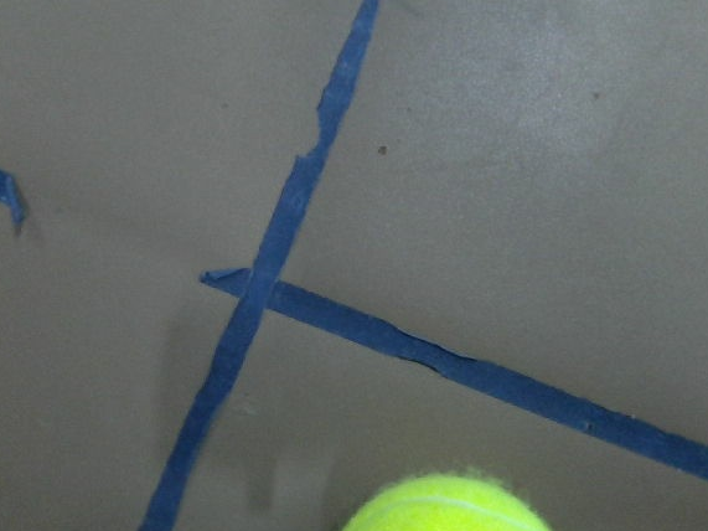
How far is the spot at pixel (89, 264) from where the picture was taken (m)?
0.190 m
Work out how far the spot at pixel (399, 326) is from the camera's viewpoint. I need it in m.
0.184 m
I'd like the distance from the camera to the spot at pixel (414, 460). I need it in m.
0.180 m
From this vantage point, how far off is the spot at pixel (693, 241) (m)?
0.184 m
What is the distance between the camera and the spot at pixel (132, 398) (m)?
0.185 m
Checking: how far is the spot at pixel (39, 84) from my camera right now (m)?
0.196 m
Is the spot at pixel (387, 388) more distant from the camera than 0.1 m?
Yes
